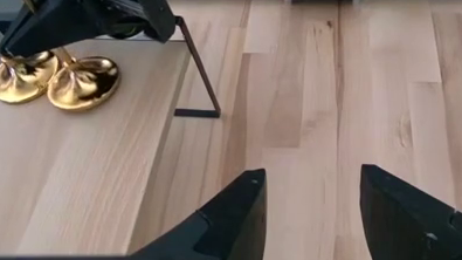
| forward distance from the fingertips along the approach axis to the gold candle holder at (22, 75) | 25 centimetres. |
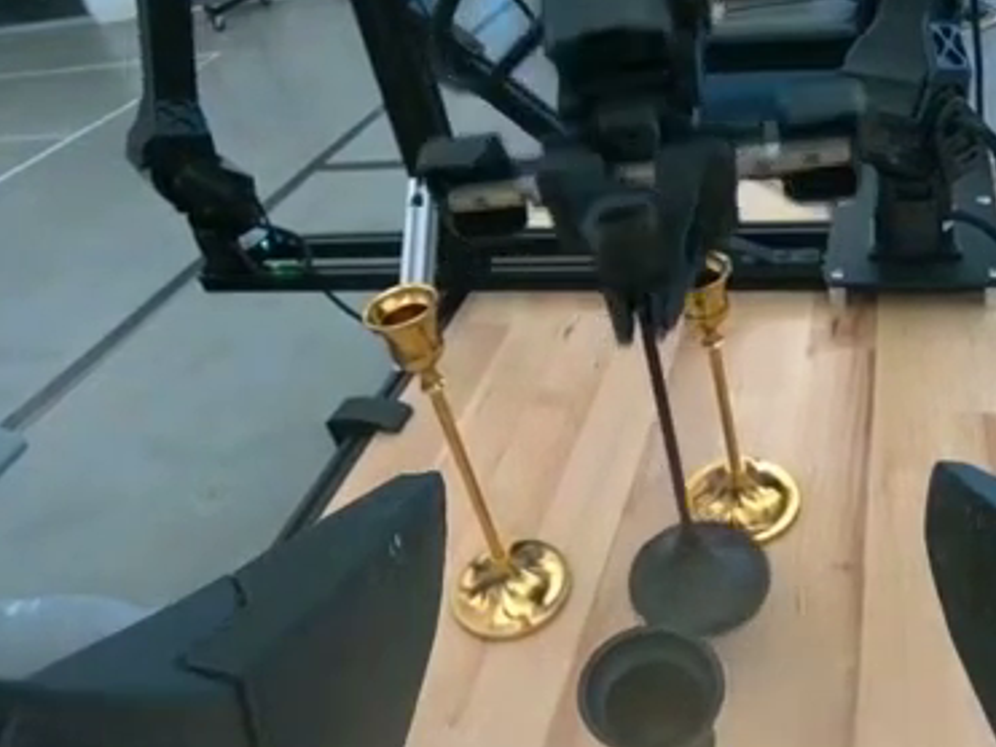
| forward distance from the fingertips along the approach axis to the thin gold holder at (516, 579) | 30 centimetres. |
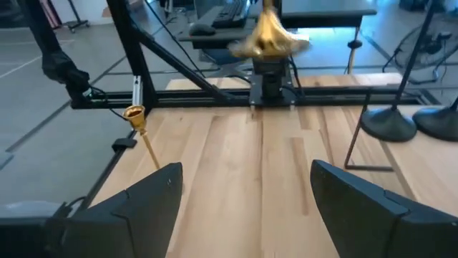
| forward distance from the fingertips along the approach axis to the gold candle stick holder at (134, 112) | 24 centimetres. |
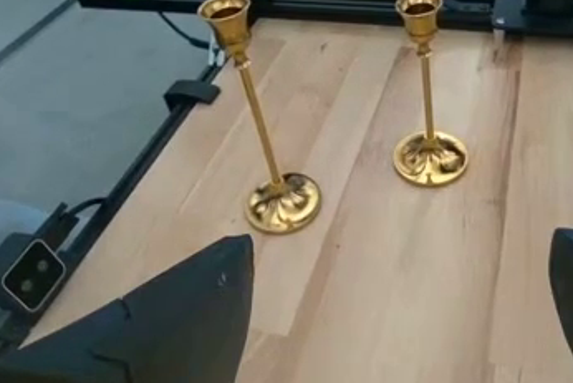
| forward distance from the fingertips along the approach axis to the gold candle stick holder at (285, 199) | 33 centimetres. |
